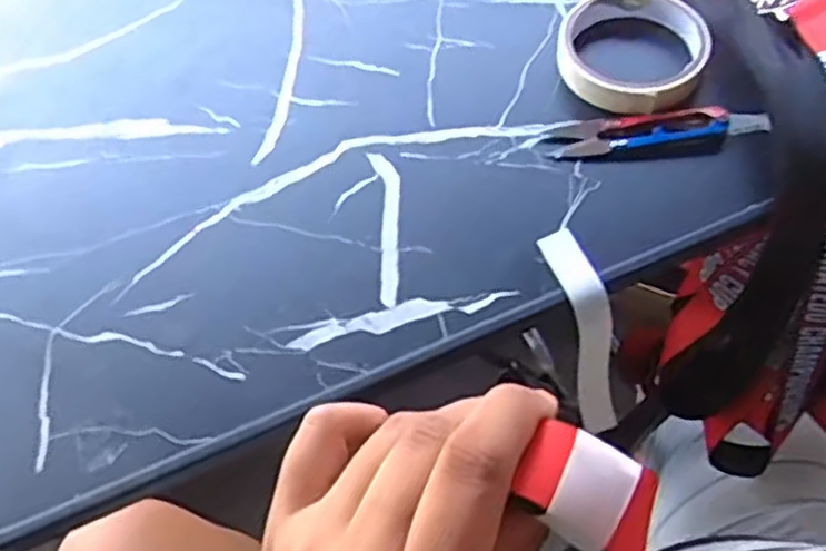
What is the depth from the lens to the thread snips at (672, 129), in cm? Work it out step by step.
Edge pixels: (552, 151), (769, 119)
Actual size across the view ≈ 12.6 cm
Size in the image = √((769 − 552)² + (151 − 119)²) = 219 px
Focal length ≈ 810 px
Depth = focal length × actual size ÷ size in the image = 810 × 12.6 ÷ 219 = 46.6 cm
